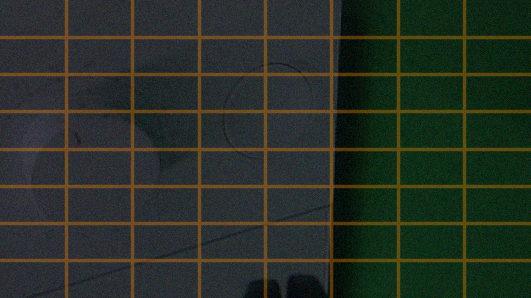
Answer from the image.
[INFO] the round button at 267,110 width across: 35 mm
